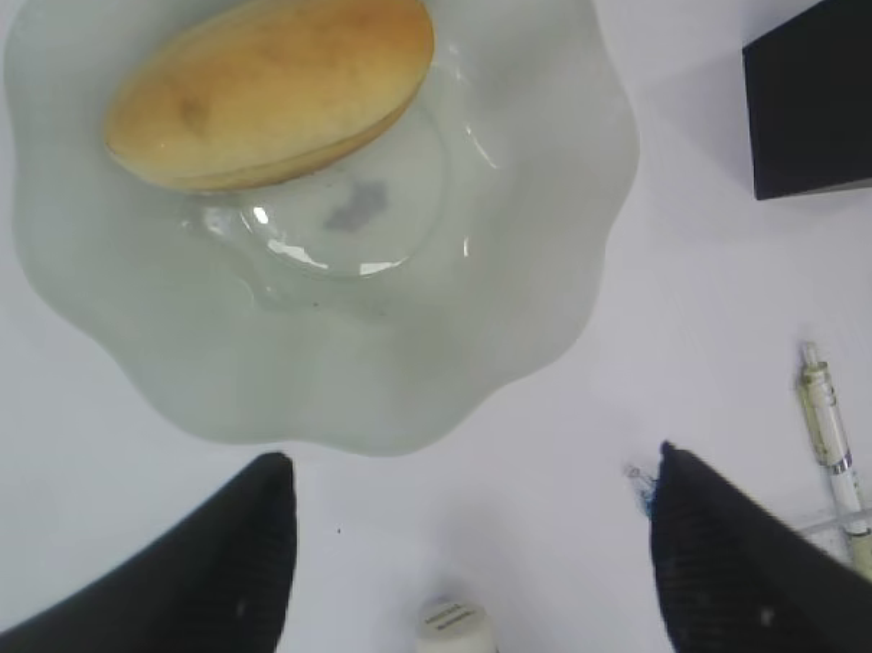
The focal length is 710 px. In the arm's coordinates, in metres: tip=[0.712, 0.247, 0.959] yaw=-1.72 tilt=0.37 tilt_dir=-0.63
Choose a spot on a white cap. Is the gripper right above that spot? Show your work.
White cap: pixel (456, 642)
Going straight down, the gripper lands at: (397, 373)
Offset right in the picture ≈ 0.022 m
Offset up in the picture ≈ -0.103 m
Picture right, in the arm's axes = (cos(yaw), sin(yaw)) = (cos(-1.72), sin(-1.72)) = (-0.149, -0.989)
Picture up, in the arm's axes = (-sin(yaw), cos(yaw)) = (0.989, -0.149)
Move = offset right * picture right + offset up * picture up = 0.022 * (-0.149, -0.989) + (-0.103) * (0.989, -0.149) = (-0.105, -0.006) m
Goal = tip + move = (0.712, 0.247) + (-0.105, -0.006) = (0.607, 0.241) m
Length of the move = sqrt((-0.105)^2 + (-0.006)^2) = 0.105 m
Lined up (within 0.02 m)? 0.105 >= 0.02, so no
